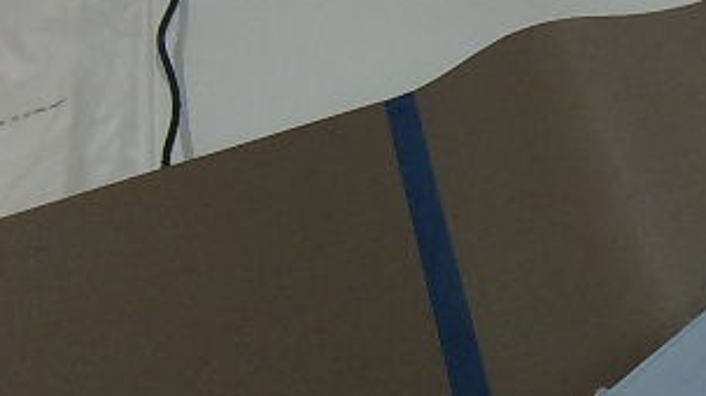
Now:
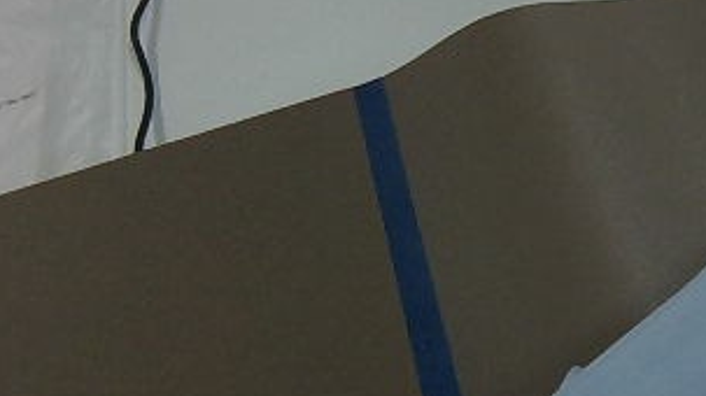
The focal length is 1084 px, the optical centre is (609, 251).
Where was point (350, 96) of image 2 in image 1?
[381, 111]
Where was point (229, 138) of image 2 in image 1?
[258, 153]
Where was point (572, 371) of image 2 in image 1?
[600, 391]
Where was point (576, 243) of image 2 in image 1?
[603, 261]
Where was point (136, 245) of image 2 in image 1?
[167, 260]
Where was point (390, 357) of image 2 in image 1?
[419, 374]
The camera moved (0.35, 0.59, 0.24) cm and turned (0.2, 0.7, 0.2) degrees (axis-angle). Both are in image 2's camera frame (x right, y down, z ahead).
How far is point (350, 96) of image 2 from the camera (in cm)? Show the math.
Same point in image 1: (381, 111)
Lens distortion: small
With the camera's turn undone = (381, 111) rotated by (-0.2, -0.7, -0.2) degrees = (367, 115)
Parallax in y = 115 − 96 = 19 px
Pixels from centre = 115 − 251 = -136 px
Depth = (focal length × move down − pixels from centre × move ahead) ÷ parallax = (1084 × 0.59 − (-136) × 0.24) ÷ 19 = (639.56 − (-32.64)) ÷ 19 = 672.2 ÷ 19 = 35.4 cm
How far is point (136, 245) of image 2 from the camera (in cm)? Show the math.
Same point in image 1: (167, 260)
Lens distortion: small
With the camera's turn undone = (167, 260) rotated by (-0.2, -0.7, -0.2) degrees = (152, 265)
Parallax in y = 265 − 245 = 20 px
Pixels from centre = 265 − 251 = 14 px
Depth = (focal length × move down − pixels from centre × move ahead) ÷ parallax = (1084 × 0.59 − 14 × 0.24) ÷ 20 = (639.56 − 3.36) ÷ 20 = 636.2 ÷ 20 = 31.8 cm
